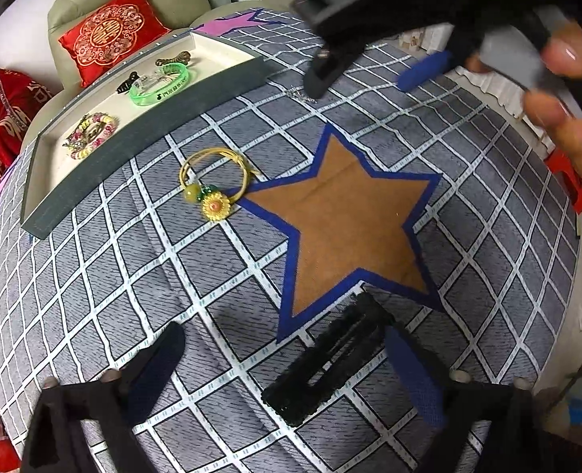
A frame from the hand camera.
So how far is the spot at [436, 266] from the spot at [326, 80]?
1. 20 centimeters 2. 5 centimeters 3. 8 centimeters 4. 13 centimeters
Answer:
4
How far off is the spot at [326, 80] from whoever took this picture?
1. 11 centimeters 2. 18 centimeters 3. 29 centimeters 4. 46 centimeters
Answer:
1
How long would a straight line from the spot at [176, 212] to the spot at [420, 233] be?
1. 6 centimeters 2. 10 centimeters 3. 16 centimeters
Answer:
3
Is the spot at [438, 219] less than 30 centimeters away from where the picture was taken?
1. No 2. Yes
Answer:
2
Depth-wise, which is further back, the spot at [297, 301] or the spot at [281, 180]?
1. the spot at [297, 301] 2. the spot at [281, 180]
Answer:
2
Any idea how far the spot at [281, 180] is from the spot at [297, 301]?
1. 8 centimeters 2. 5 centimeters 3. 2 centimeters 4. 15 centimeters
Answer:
1
